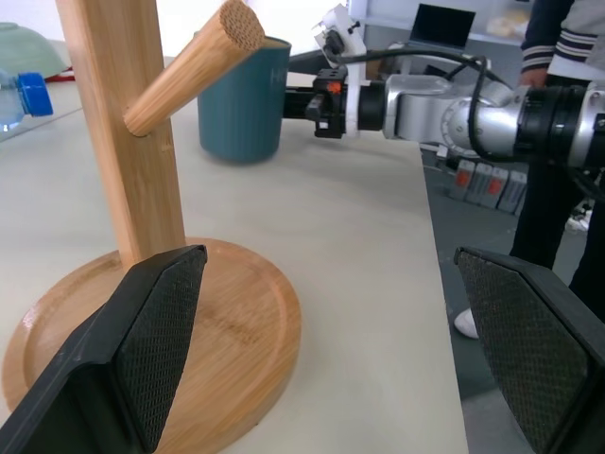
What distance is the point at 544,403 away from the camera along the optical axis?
0.219 feet

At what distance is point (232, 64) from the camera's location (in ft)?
0.297

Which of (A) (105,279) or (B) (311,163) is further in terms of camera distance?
(B) (311,163)

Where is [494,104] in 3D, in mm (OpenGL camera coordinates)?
(168, 108, -326)

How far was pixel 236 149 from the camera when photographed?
363 mm

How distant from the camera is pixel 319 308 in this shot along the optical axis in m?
0.220

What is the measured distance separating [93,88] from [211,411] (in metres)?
0.126

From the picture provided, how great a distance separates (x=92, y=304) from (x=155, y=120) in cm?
12.5

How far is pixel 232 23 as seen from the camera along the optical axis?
83mm

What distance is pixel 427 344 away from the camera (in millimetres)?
207

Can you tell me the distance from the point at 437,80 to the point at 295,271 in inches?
10.09

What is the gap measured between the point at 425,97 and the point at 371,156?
0.084 meters

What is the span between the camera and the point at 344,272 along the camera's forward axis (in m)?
0.251

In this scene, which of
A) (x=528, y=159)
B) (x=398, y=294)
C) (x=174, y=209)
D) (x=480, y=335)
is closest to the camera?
(x=480, y=335)

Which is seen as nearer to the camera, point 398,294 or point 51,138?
point 398,294

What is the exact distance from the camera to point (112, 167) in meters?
0.122

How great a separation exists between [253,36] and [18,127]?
1.422 feet

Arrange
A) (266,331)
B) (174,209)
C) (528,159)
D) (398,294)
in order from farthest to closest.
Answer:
1. (528,159)
2. (398,294)
3. (266,331)
4. (174,209)

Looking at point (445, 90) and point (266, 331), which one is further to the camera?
point (445, 90)

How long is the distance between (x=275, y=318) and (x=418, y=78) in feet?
0.982

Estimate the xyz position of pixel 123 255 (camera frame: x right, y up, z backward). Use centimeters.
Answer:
(-7.1, -1.1, -14.8)

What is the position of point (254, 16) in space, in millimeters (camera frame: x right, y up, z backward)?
(-11, 50, -88)

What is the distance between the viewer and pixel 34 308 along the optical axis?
0.606ft
